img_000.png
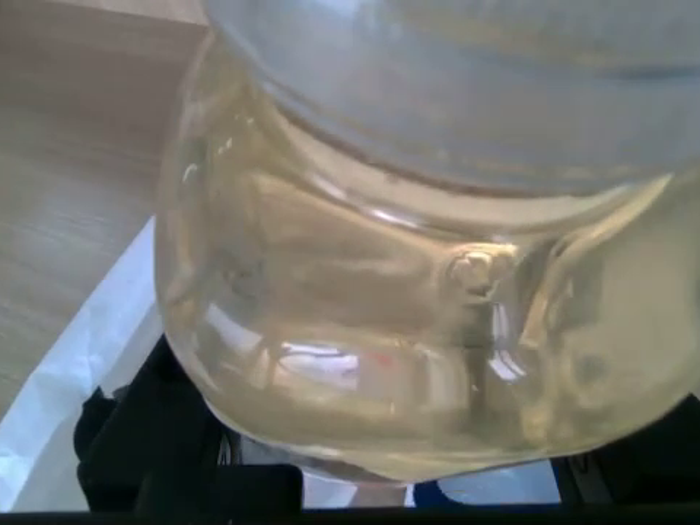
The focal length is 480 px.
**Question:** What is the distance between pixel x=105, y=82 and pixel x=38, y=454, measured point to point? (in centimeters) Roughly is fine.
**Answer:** Roughly 45cm

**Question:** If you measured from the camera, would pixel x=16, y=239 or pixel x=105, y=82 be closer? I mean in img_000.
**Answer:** Pixel x=16, y=239

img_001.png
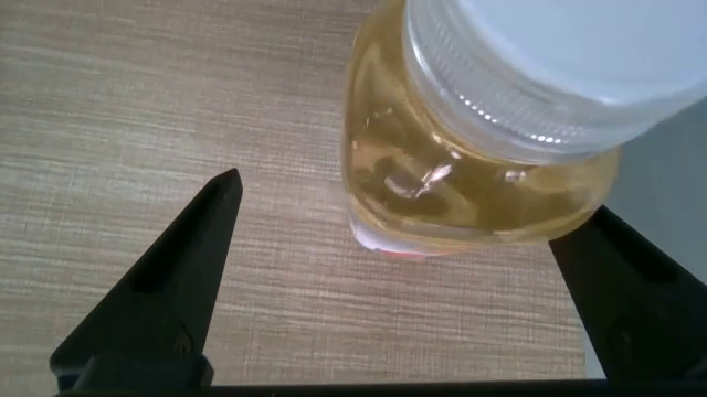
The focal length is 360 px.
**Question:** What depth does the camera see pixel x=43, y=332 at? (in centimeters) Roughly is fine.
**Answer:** Roughly 20cm

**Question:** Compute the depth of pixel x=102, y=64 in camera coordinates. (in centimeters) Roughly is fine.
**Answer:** Roughly 24cm

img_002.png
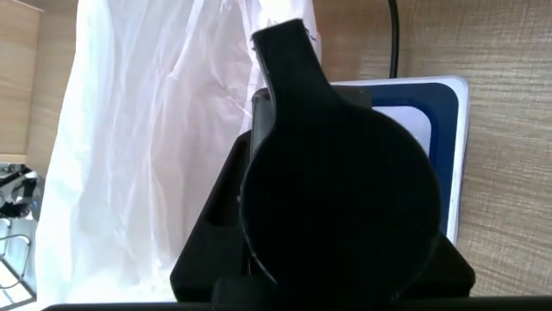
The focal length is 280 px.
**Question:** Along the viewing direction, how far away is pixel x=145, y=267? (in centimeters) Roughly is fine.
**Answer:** Roughly 32cm

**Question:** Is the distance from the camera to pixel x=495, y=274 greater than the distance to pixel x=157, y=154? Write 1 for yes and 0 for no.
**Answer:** 0

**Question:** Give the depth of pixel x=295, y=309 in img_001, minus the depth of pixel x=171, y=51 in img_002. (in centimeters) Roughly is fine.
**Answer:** -8cm

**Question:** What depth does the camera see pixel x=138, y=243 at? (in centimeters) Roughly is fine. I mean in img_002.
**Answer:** Roughly 31cm

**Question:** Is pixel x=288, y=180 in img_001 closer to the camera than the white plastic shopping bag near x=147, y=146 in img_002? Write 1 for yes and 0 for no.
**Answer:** 1

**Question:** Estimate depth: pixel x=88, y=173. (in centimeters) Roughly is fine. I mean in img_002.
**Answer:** Roughly 22cm

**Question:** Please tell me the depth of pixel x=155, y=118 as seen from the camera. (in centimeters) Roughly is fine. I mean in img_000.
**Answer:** Roughly 50cm

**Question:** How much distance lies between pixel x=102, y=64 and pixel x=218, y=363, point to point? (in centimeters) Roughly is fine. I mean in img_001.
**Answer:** Roughly 21cm

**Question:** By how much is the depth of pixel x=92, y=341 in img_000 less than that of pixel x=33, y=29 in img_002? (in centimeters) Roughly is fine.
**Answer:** 35cm

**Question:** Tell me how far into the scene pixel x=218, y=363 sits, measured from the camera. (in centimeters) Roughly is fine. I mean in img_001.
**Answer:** Roughly 20cm

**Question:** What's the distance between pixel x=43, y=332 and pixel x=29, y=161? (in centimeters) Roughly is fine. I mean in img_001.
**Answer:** Roughly 10cm

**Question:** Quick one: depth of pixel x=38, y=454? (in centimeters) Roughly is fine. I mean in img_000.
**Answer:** Roughly 22cm

